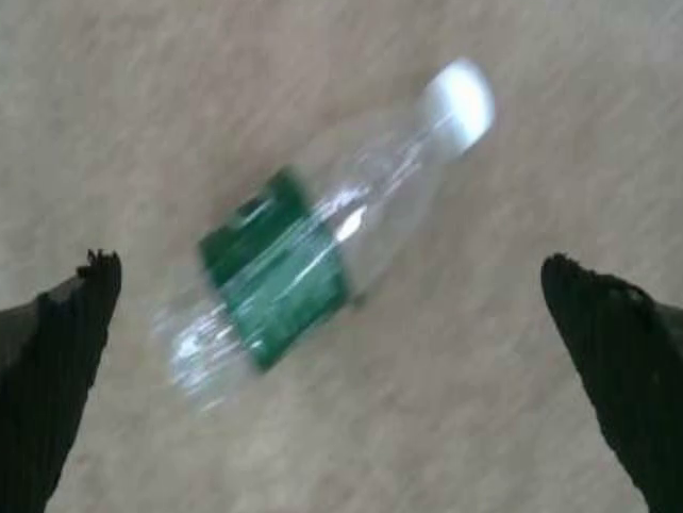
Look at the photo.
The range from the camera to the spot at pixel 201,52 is 26.2 centimeters.
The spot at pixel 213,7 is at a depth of 26.0 centimeters.
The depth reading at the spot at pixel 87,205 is 26.4 centimeters.
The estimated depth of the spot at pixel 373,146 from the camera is 26.7 centimeters.
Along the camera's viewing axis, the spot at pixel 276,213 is 23.2 centimeters out.
